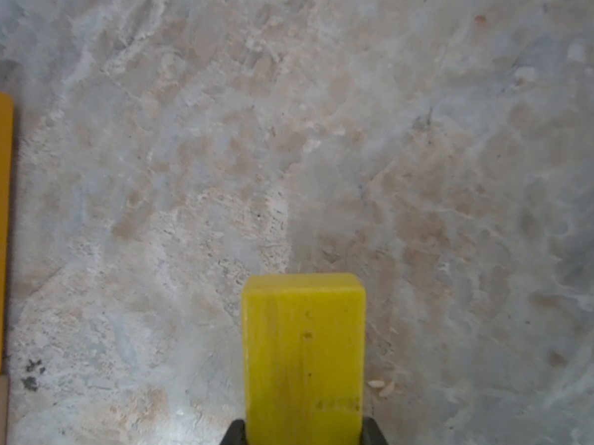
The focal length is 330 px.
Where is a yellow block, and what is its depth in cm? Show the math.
Location: (303, 313)
Edges: (245, 398), (361, 398)
Size in pixels = 361 - 245 = 116 px
Real size ≈ 2.8 cm
Depth = focal length × real size / size in pixels = 330 × 2.8 / 116 = 8.0 cm
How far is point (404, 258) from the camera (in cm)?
11.0
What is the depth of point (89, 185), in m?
0.120
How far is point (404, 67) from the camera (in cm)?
11.0
